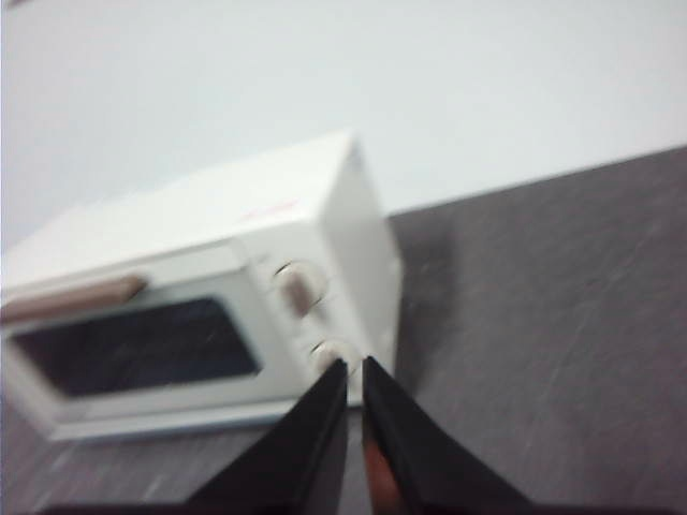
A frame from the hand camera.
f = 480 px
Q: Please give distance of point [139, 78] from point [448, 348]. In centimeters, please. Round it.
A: 59 cm
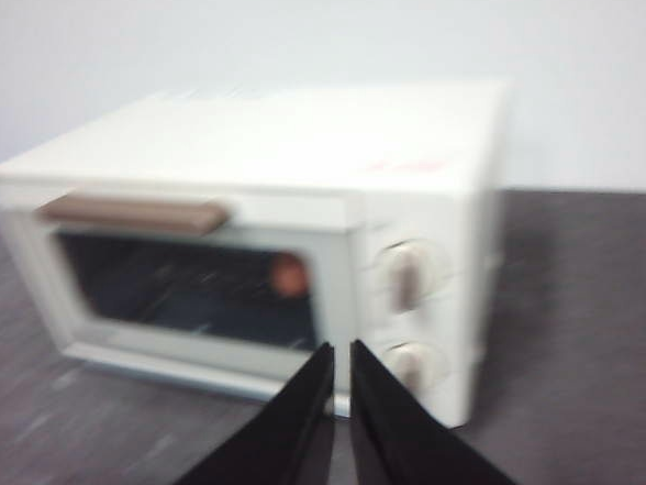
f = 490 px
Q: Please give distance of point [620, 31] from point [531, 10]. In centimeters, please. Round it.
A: 10 cm
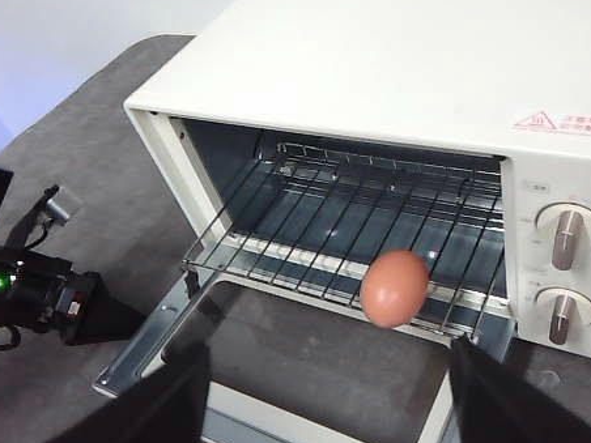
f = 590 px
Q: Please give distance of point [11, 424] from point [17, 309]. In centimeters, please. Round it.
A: 12 cm
